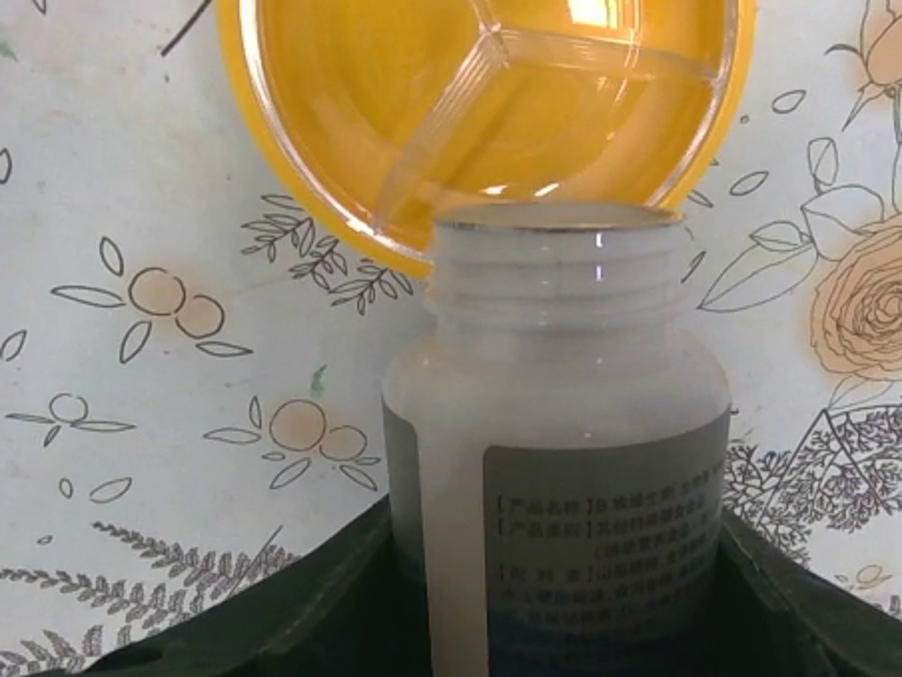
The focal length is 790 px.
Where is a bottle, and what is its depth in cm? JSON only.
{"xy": [561, 416], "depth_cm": 9.3}
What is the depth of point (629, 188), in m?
0.127
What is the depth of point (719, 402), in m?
0.105
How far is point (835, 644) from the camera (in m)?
0.078
